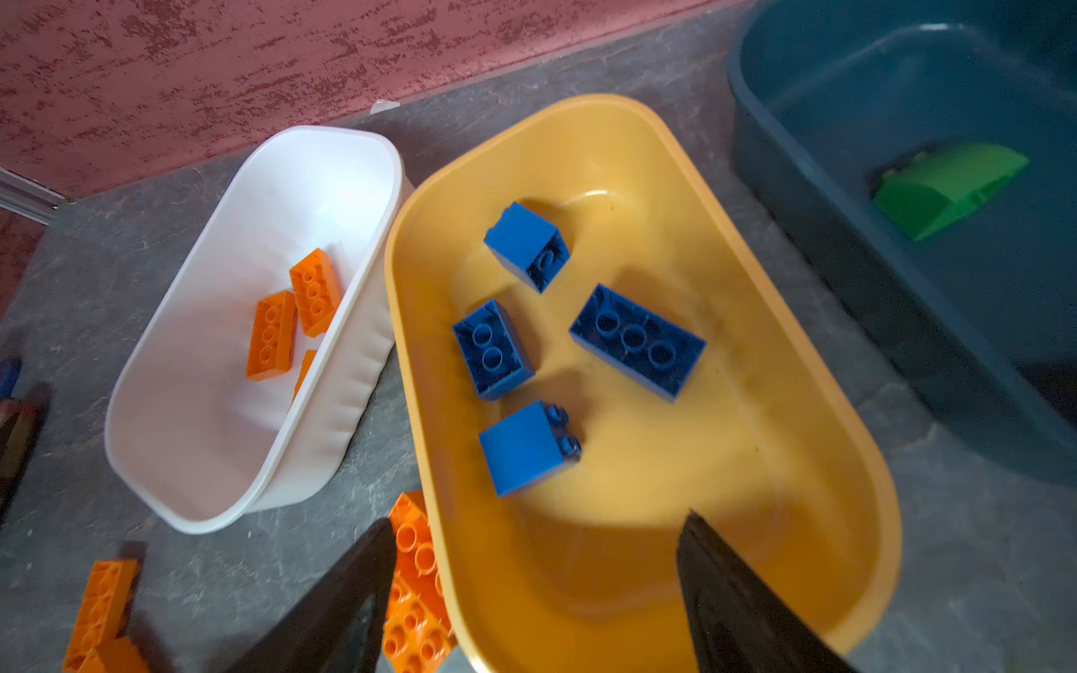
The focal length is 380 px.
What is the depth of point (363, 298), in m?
0.224
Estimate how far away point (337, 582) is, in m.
0.074
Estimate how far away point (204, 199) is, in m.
0.416
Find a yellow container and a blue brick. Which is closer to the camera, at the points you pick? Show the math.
Yellow container: at (760, 452), depth ~ 18.3 cm
Blue brick: at (525, 241), depth ~ 22.7 cm
Compare the depths: 18.3 < 22.7
Closer to the camera: yellow container
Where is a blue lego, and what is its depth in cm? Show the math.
Location: (618, 330)
Edges: (583, 308), (690, 373)
Size in the image = sqrt((690 - 583)**2 + (373 - 308)**2) = 125 px
True size ~ 6.4 cm
Depth = focal length * true size / size in the image = 380 * 6.4 / 125 = 19.5 cm
